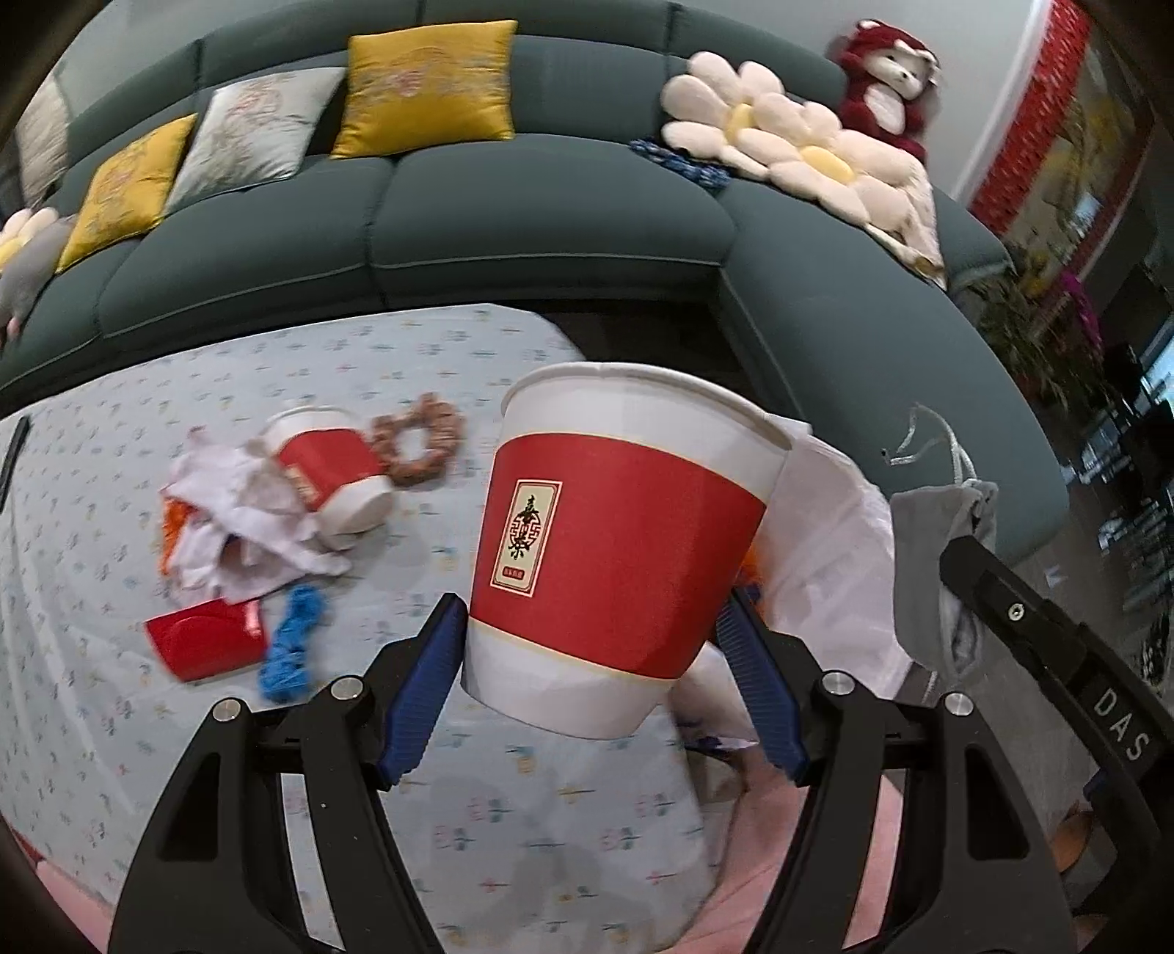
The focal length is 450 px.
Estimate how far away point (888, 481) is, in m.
0.50
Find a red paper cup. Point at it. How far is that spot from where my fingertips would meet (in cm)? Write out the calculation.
Where the fingertips would meet: at (587, 594), depth ≈ 13.1 cm
Red paper cup: at (624, 544), depth ≈ 9.6 cm
Ahead = object depth - fingertip depth = 9.6 - 13.1 = -3.5 cm
Right of the fingertips ≈ 0.8 cm
Down from the fingertips ≈ -2.0 cm
Straight-line distance = sqrt(ahead^2 + right^2 + down^2) = sqrt((-3.5)^2 + 0.8^2 + (-2.0)^2) = 4.1 cm
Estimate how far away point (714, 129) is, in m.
0.96
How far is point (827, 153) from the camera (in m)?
0.92
